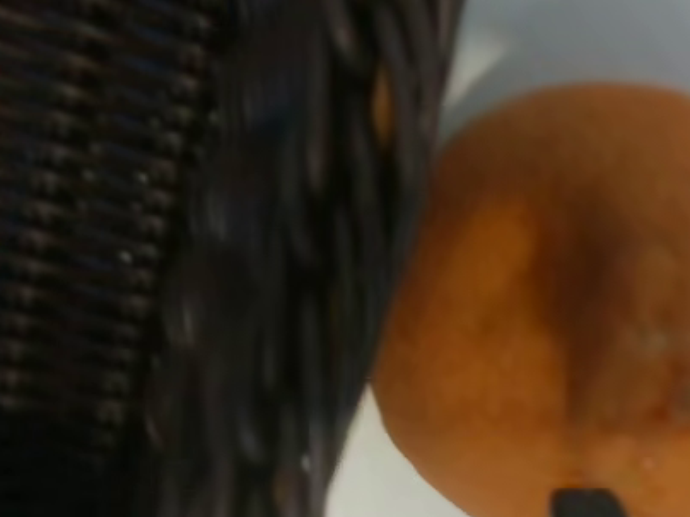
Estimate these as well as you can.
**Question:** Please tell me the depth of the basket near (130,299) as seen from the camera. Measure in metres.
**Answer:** 0.203 m

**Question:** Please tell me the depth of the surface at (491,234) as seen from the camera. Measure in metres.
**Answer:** 0.167 m

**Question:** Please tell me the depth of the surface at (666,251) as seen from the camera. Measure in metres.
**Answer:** 0.148 m

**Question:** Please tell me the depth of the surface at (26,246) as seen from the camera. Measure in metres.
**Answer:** 0.201 m

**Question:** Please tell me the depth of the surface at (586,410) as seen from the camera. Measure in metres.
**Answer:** 0.148 m

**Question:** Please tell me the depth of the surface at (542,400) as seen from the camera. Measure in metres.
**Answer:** 0.159 m

